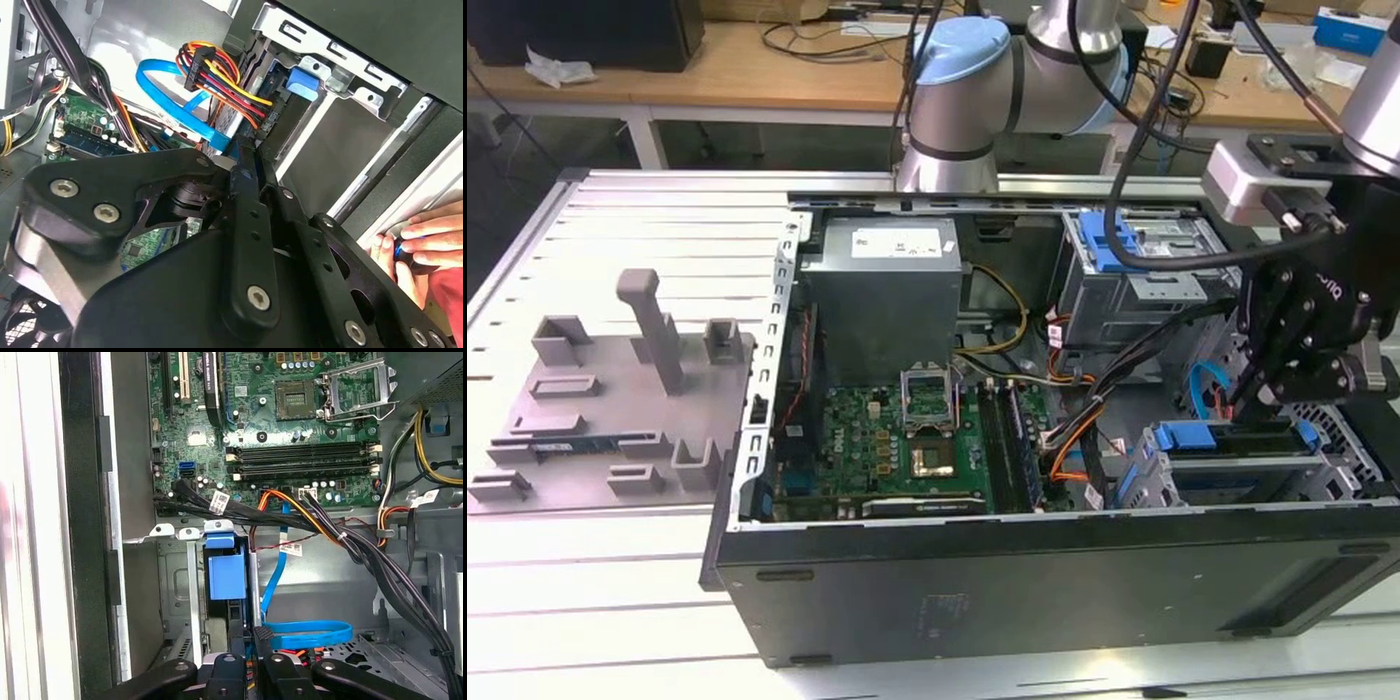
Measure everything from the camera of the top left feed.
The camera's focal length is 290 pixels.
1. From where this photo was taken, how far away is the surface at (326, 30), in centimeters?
Roughly 12.5 cm from the viewpoint.
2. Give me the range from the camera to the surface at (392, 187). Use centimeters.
16.5 cm or so.
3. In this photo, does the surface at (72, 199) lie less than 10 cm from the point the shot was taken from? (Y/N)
Y
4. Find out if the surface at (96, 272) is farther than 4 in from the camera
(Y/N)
N
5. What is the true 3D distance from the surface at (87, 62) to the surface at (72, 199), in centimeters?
Roughly 15.0 cm.
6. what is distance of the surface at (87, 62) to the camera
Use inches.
That's 7.2 in.
